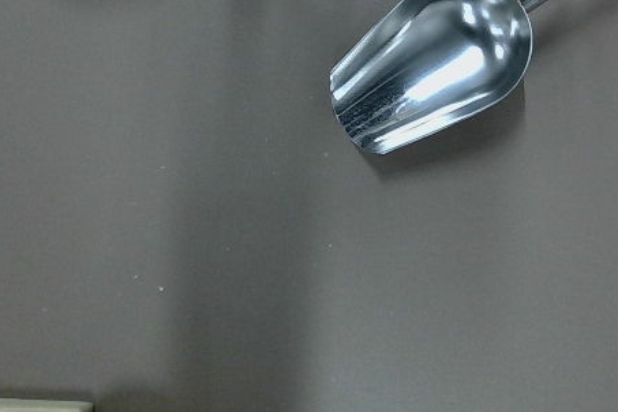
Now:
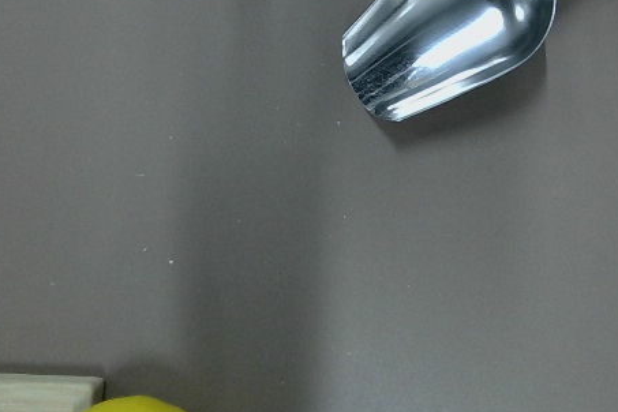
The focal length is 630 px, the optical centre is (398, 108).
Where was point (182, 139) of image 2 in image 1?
[174, 169]
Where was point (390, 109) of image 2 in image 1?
[377, 142]
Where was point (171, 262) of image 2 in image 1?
[161, 289]
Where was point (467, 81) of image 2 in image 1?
[450, 115]
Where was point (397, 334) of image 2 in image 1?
[381, 360]
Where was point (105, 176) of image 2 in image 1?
[99, 205]
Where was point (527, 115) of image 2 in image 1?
[506, 147]
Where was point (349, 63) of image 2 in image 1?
[337, 97]
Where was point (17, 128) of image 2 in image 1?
[13, 157]
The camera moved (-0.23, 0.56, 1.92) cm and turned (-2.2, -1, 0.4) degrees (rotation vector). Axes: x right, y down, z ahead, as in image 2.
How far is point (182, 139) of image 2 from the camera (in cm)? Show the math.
Match in image 1: (174, 169)
Lens distortion: small
Corrected for the turn = (174, 169) rotated by (2.2, 1, -0.4) degrees = (187, 146)
Shift in y = 146 − 139 = 7 px, too small to triangulate
Depth by eye ≈ 43.1 cm
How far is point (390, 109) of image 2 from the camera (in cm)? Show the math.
Match in image 1: (377, 142)
Lens distortion: small
Corrected for the turn = (377, 142) rotated by (2.2, 1, -0.4) degrees = (388, 118)
Shift in y = 118 − 109 = 9 px, too small to triangulate
Depth by eye ≈ 41.5 cm
